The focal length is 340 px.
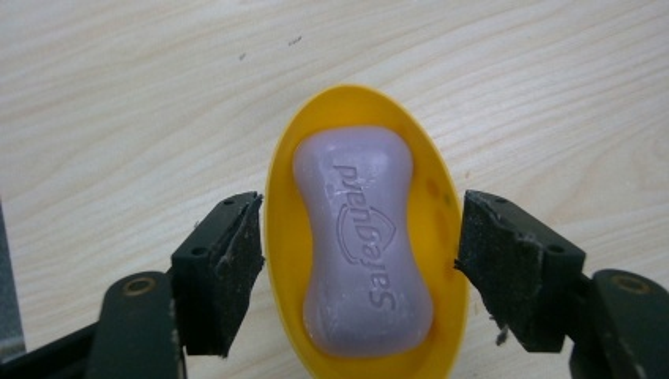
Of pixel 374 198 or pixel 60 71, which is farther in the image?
pixel 60 71

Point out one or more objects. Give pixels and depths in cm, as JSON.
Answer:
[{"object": "pale purple soap bar", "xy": [363, 243], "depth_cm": 12.5}, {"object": "yellow oval soap dish", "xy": [442, 229], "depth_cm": 14.4}]

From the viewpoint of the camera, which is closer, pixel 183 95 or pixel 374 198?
pixel 374 198

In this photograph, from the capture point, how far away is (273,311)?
0.18 meters

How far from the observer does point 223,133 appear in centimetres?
19.3

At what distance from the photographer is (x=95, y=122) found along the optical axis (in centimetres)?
19.4

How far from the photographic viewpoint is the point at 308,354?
0.13 metres

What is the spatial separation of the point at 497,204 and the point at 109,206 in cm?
19.2

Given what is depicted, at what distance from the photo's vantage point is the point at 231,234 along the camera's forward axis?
0.08 meters

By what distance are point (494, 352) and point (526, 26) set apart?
7.35 inches

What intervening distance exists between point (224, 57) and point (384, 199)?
13.5 cm

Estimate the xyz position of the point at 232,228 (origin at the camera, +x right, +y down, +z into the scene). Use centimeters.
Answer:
(-2.4, 0.9, 8.1)

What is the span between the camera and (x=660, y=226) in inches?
7.26

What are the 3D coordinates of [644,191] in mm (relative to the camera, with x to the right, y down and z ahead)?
(171, 1, 187)

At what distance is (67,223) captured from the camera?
0.18 metres

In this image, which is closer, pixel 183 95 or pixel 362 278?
pixel 362 278

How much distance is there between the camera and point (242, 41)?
20.1cm

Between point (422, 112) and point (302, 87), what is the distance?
70 mm
